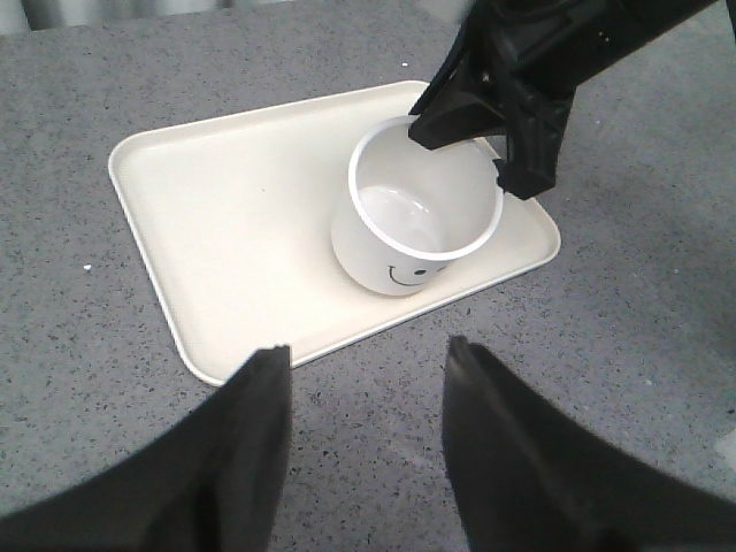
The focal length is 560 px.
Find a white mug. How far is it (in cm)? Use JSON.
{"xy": [418, 207], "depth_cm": 40.0}
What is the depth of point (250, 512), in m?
0.089
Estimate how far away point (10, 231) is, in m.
0.374
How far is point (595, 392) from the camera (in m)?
0.390
